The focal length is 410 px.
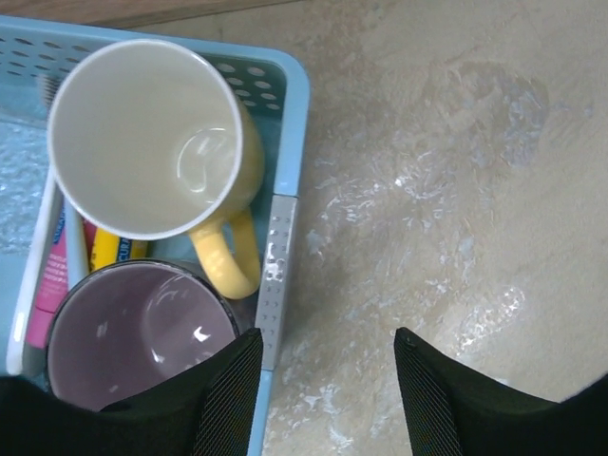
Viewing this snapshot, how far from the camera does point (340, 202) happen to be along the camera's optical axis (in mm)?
266

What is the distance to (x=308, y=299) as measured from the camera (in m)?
0.27

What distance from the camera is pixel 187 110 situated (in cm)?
23.5

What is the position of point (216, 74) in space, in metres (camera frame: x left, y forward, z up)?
(0.035, 0.167, 0.061)

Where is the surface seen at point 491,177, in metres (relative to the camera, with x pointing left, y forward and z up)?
(-0.120, 0.255, 0.032)

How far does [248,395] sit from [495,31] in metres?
0.26

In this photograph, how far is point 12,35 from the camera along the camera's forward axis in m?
0.21

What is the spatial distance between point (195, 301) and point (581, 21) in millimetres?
308

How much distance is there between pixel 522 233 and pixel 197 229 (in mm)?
198

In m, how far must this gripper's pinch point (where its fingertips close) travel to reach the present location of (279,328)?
0.05

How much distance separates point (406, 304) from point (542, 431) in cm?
22.2

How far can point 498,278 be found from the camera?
0.830 ft

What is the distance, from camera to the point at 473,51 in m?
0.26

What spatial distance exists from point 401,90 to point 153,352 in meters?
0.23

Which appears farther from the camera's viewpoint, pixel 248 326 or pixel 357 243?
pixel 357 243

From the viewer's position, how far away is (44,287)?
0.25 m

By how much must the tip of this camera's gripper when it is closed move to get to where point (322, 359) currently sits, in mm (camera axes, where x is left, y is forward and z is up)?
(-3, 119, -47)

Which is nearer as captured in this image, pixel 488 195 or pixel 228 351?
pixel 228 351

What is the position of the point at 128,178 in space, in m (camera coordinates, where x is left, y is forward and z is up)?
(0.088, 0.215, 0.025)

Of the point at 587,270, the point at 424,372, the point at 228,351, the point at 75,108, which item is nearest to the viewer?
the point at 424,372

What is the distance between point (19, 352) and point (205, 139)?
18.2 centimetres

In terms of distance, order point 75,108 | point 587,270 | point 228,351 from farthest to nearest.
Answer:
point 587,270 → point 75,108 → point 228,351

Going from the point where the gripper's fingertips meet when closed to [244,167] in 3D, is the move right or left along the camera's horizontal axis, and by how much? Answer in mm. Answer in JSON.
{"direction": "left", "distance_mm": 34}

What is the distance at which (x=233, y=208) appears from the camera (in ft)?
0.63

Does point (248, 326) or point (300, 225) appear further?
point (300, 225)

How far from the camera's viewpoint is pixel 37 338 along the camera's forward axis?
9.96 inches

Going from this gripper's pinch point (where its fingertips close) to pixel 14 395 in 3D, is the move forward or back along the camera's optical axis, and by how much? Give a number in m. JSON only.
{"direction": "back", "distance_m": 0.110}
